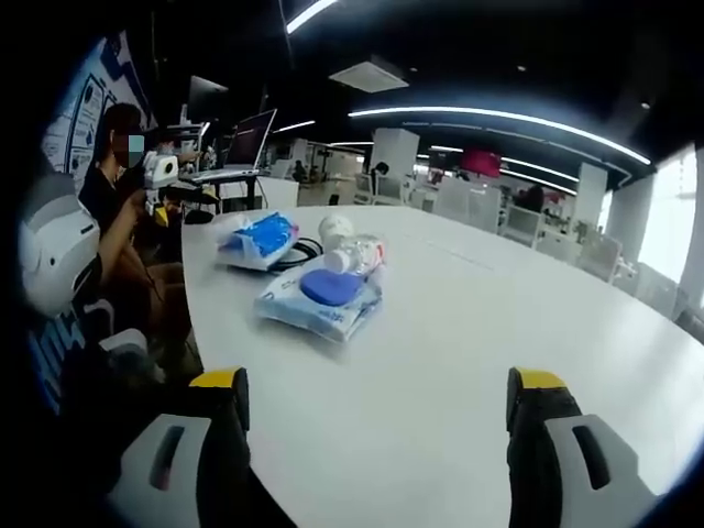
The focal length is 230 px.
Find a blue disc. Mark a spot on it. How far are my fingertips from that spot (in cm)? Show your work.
Where the fingertips would meet: at (393, 363), depth ≈ 12.8 cm
Blue disc: at (321, 299), depth ≈ 26.0 cm
Ahead = object depth - fingertip depth = 26.0 - 12.8 = 13.2 cm
Right of the fingertips ≈ -7.1 cm
Down from the fingertips ≈ -2.0 cm
Distance = sqrt(ahead^2 + right^2 + down^2) = sqrt(13.2^2 + (-7.1)^2 + (-2.0)^2) = 15.1 cm
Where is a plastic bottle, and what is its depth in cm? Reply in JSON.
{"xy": [352, 255], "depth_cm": 32.4}
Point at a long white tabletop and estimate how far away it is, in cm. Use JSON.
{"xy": [462, 330], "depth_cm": 28.5}
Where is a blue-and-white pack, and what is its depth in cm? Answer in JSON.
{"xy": [256, 239], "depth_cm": 31.5}
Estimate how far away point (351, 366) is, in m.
0.207
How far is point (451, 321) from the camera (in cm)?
30.2
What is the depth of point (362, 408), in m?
0.164
